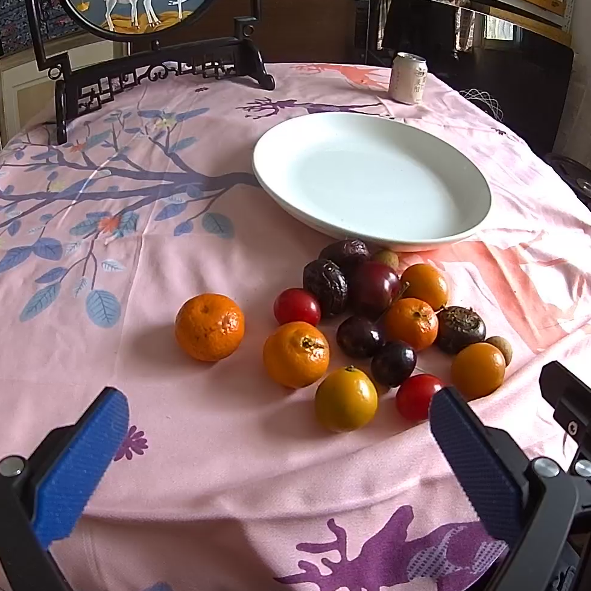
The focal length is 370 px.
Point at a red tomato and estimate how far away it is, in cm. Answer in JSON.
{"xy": [295, 304], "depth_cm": 24.3}
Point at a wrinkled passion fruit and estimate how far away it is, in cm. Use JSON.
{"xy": [325, 283], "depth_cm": 25.3}
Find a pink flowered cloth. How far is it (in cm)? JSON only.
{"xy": [51, 288], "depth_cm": 27.7}
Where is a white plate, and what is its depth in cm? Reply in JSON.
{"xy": [376, 179], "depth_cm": 38.4}
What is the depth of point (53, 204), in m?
0.363
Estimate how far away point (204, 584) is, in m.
0.139
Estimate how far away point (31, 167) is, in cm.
43.1
